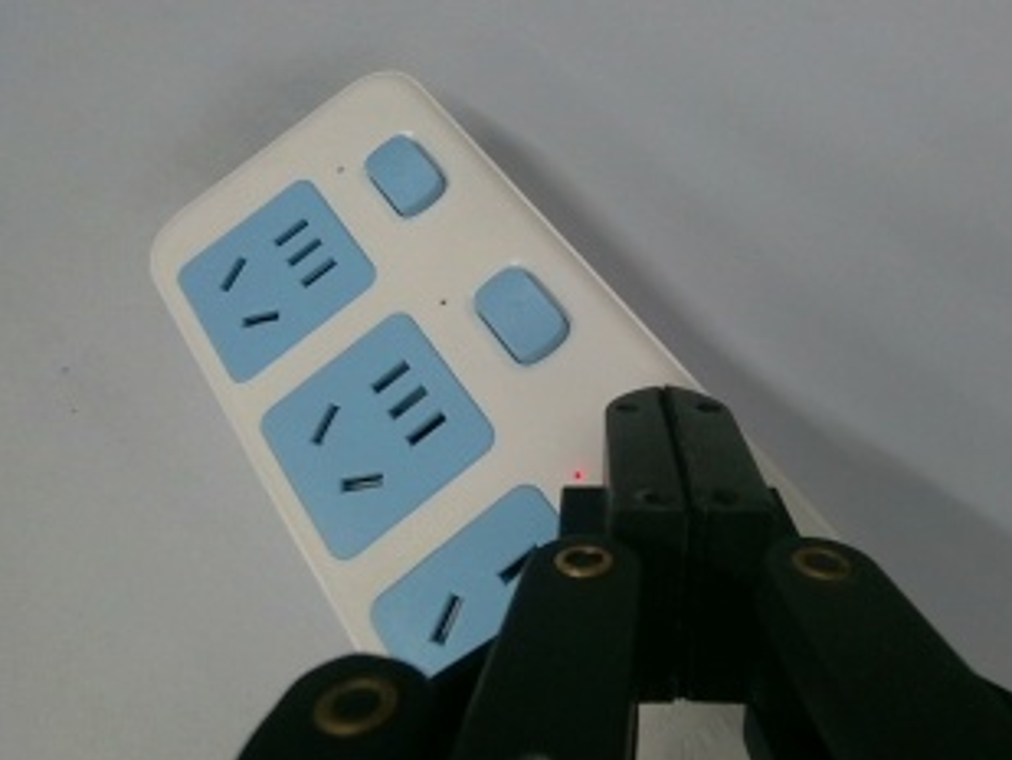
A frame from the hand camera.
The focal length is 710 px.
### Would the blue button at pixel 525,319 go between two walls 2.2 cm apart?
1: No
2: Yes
2

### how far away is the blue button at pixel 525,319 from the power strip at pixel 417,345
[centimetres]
2.0 cm

